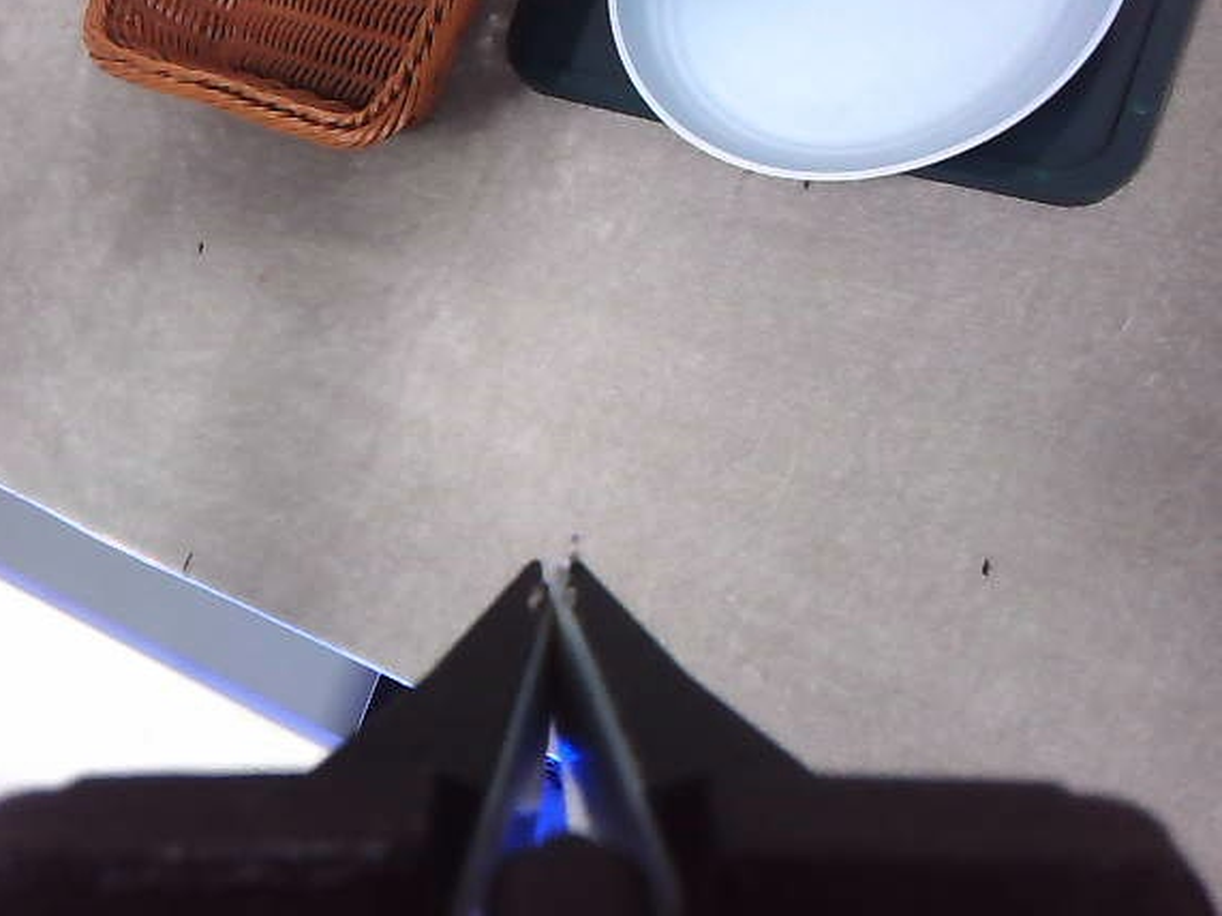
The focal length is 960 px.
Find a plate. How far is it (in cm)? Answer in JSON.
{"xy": [876, 39], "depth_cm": 39.4}
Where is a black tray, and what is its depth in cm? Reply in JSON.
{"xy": [1077, 150], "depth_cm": 36.3}
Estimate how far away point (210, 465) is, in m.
0.469
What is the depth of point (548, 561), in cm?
40.4
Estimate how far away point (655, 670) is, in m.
0.098
